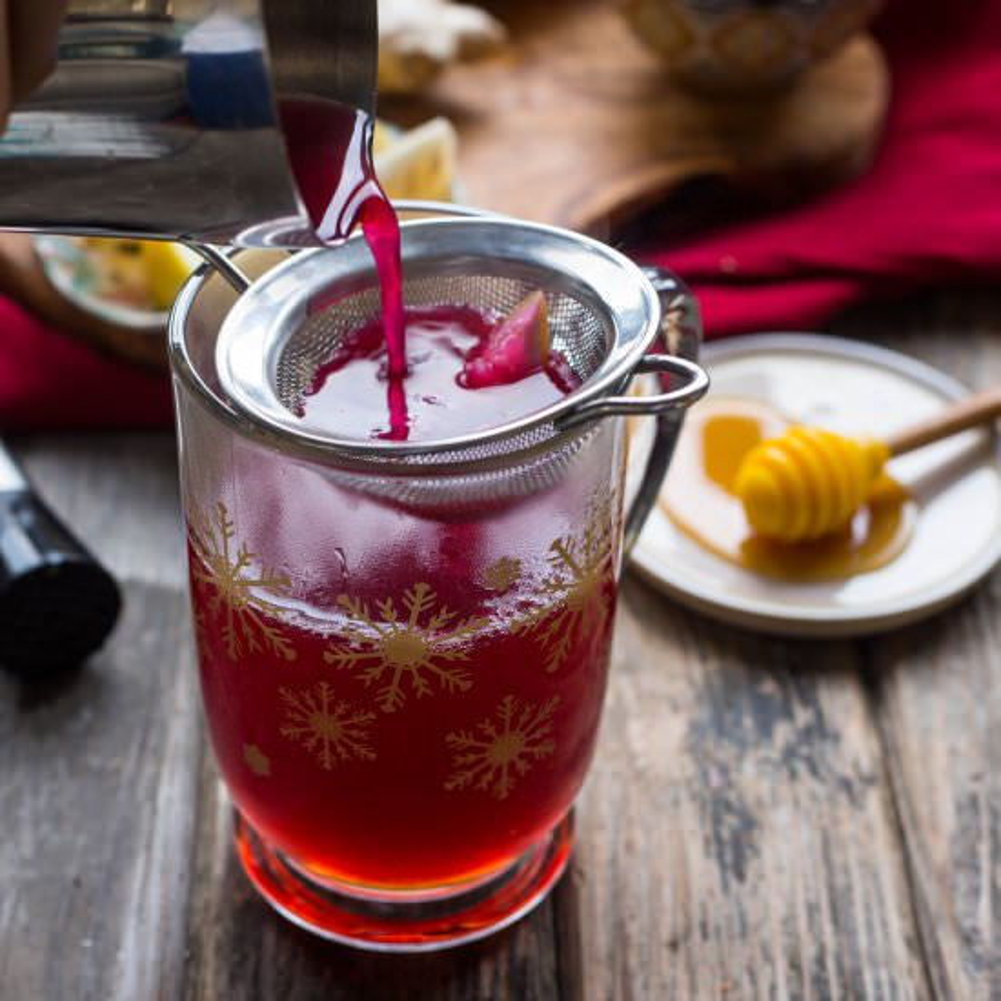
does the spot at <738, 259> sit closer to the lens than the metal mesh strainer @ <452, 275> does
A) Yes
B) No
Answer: B
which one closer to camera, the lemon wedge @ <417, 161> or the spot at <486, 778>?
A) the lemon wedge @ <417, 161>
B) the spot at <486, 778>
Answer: B
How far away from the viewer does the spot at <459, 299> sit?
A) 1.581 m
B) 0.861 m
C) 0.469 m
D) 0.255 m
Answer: C
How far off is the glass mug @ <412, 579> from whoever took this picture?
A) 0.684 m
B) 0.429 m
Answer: B
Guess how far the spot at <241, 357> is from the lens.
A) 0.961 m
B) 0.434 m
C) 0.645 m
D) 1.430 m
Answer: B
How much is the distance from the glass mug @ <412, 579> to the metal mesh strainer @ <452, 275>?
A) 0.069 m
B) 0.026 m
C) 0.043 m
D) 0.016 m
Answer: A
